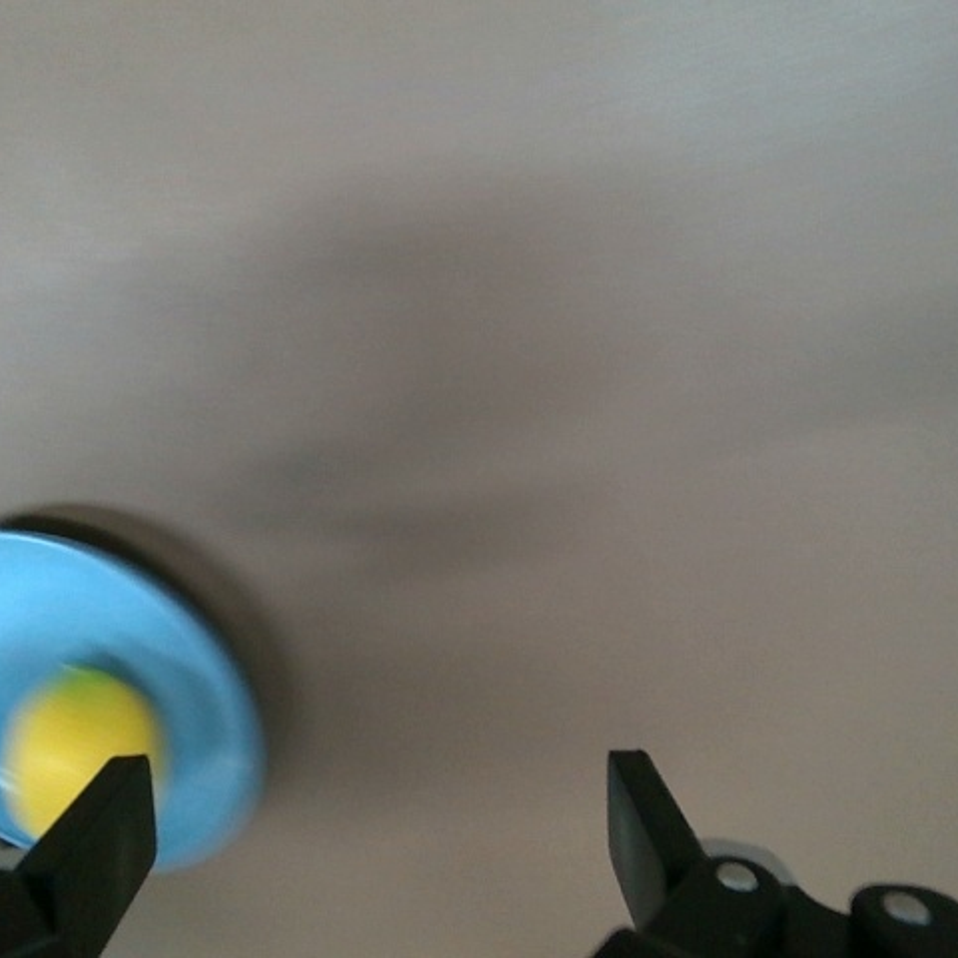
Does the lemon at (84, 719) lie closer than 200 millimeters to the tips of the claw? Yes or no?
No

